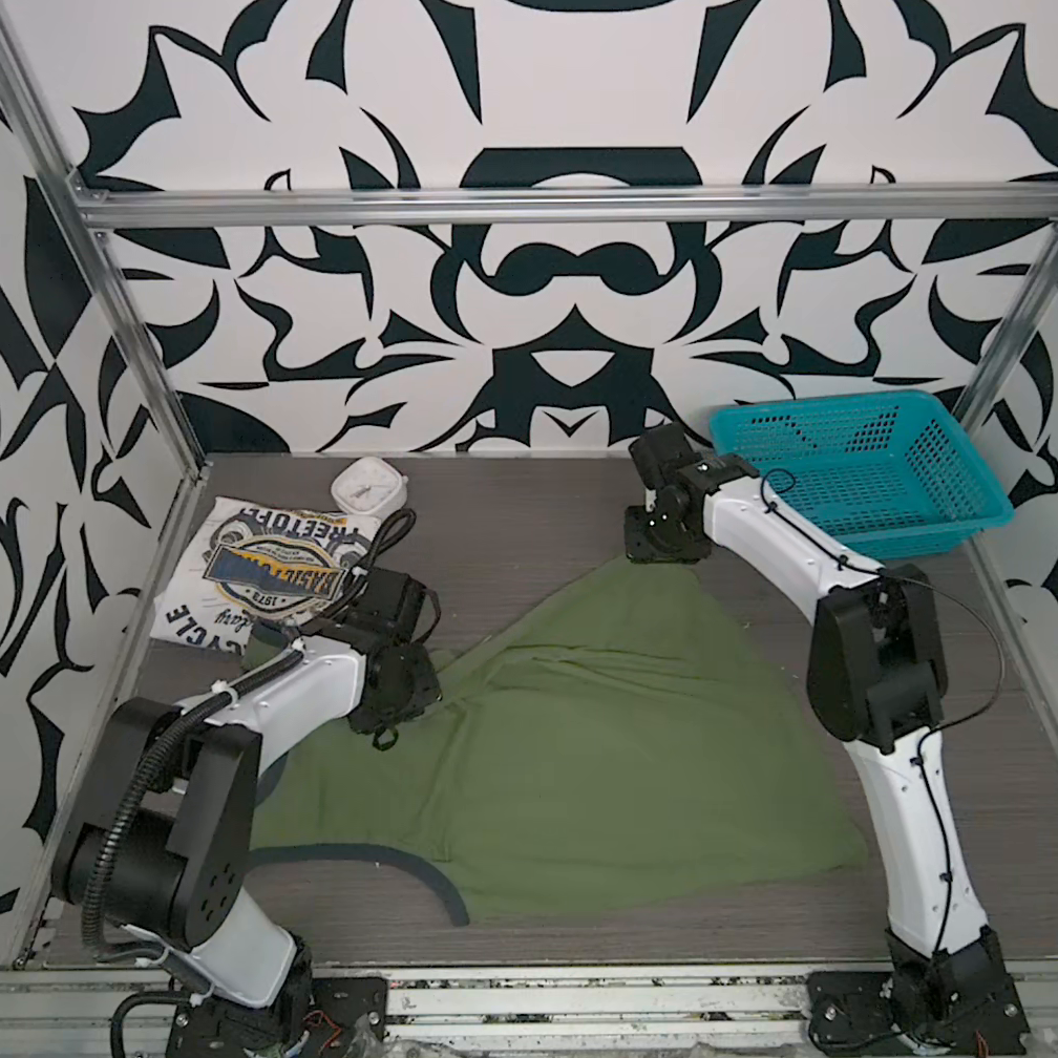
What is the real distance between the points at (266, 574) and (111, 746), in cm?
60.0
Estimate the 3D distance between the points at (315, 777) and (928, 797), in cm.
62.6
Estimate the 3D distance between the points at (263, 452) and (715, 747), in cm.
84.8
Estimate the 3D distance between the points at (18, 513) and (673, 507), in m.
0.712
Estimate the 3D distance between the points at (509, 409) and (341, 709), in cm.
66.9
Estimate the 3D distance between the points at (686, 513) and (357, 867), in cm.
51.3
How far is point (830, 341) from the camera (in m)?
1.145
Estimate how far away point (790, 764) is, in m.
0.918
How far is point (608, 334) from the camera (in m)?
1.127
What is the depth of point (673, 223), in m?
1.004
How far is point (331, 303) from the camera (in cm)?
108.0
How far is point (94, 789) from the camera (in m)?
0.472
